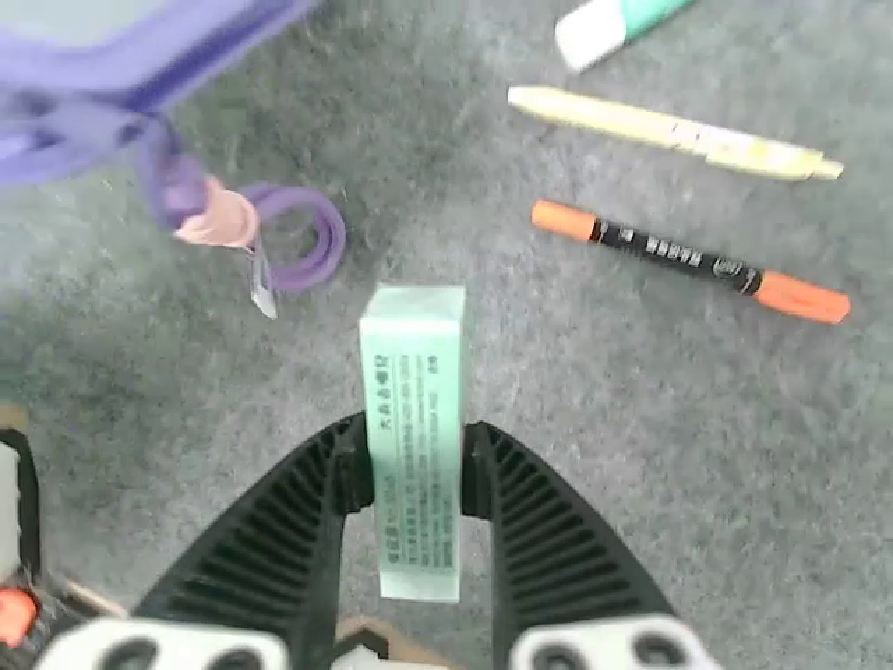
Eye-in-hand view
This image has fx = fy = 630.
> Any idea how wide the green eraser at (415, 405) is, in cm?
1.8 cm.
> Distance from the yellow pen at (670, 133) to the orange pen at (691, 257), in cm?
5.4 cm.
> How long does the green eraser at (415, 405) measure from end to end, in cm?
6.6 cm.
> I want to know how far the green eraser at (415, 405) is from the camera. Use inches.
4.5 in.
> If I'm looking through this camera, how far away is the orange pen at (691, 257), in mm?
270 mm.
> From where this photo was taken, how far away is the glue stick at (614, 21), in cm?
26.0 cm.
